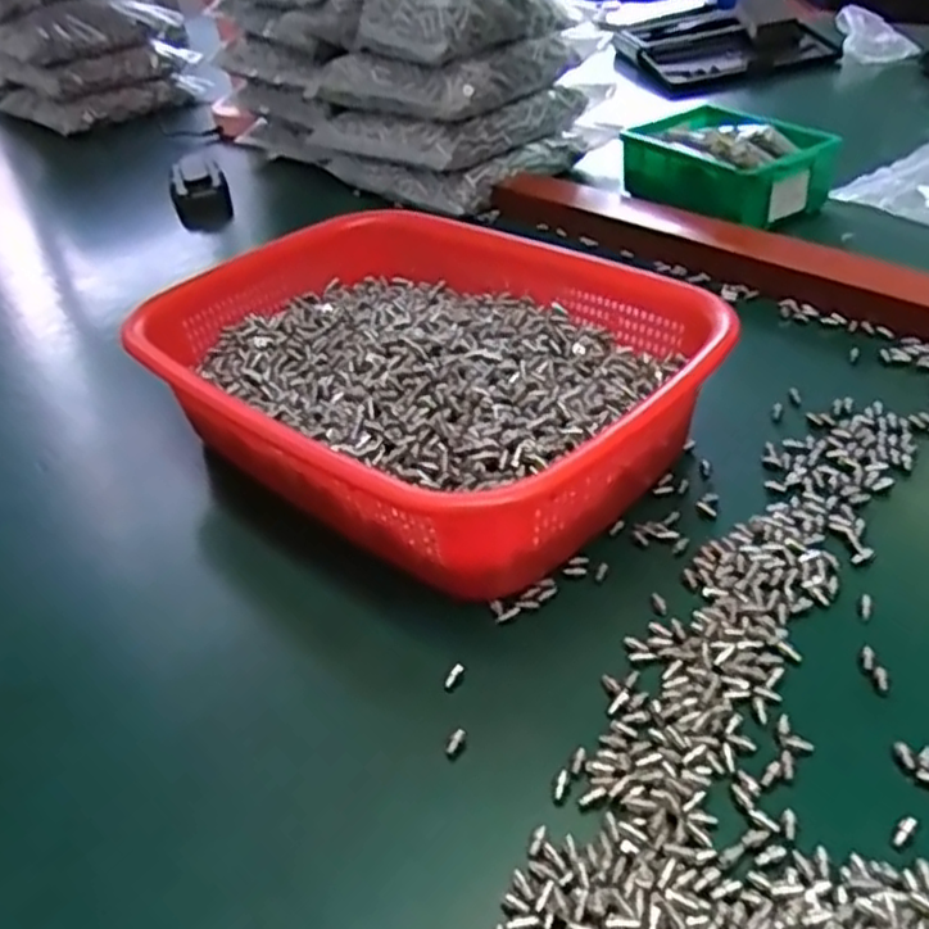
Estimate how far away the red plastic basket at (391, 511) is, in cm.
45.1
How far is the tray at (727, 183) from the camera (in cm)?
67.7
